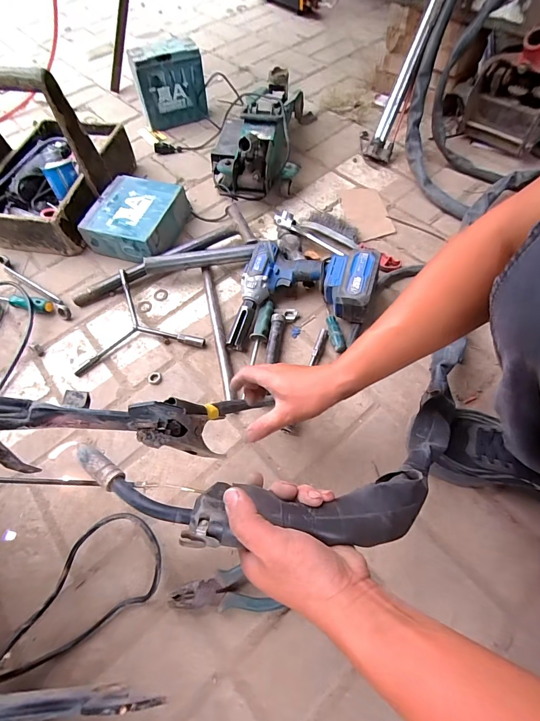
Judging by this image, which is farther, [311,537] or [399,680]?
[311,537]

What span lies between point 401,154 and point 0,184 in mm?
920

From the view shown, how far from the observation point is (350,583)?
252 mm

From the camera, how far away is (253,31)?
1.34 meters

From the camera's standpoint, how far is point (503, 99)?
795mm

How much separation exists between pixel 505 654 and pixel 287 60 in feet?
5.24

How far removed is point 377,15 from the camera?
138.8 centimetres

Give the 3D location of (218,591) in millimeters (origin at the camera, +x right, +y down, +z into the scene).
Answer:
(-65, 293, 454)

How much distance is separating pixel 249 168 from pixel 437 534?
0.76 meters

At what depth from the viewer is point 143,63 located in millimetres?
895

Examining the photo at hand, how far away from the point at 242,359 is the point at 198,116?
2.721 ft

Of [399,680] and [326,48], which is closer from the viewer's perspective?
[399,680]

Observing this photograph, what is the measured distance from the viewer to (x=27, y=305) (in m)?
0.70

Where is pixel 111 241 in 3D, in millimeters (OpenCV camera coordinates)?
(-321, -242, 726)

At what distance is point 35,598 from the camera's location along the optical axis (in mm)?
473

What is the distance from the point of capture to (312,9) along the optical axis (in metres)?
1.40

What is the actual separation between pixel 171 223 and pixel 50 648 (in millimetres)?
731

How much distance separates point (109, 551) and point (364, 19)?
6.130ft

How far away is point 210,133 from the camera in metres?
1.01

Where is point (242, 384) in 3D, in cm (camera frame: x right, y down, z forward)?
(-3.6, 3.0, 45.4)

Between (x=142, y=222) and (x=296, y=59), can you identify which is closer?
(x=142, y=222)

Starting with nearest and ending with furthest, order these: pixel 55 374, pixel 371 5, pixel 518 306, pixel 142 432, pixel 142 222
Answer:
pixel 518 306 → pixel 142 432 → pixel 55 374 → pixel 142 222 → pixel 371 5

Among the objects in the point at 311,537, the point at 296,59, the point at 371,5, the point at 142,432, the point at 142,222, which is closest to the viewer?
the point at 311,537
